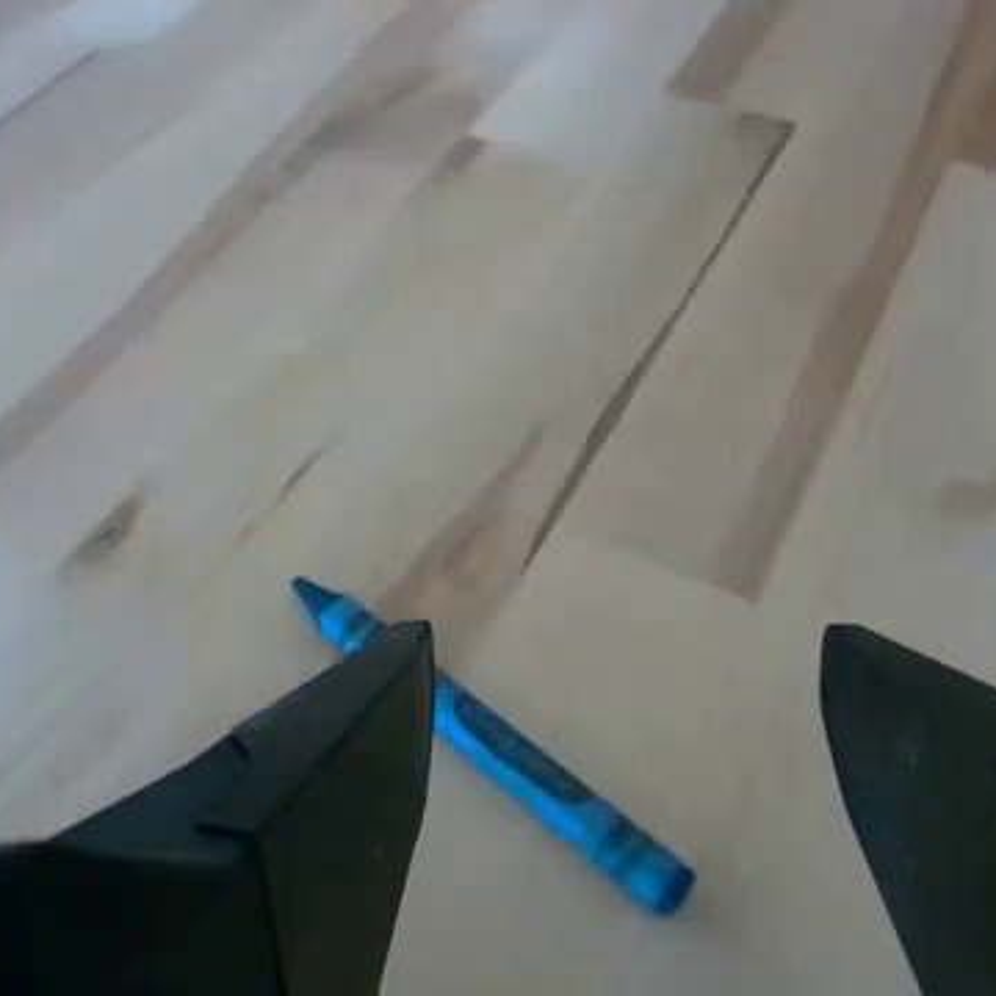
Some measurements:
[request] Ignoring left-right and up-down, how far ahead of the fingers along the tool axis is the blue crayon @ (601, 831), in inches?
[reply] Close to 0.8 in.
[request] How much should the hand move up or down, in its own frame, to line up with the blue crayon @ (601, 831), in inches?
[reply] Move the gripper 1.6 in down.
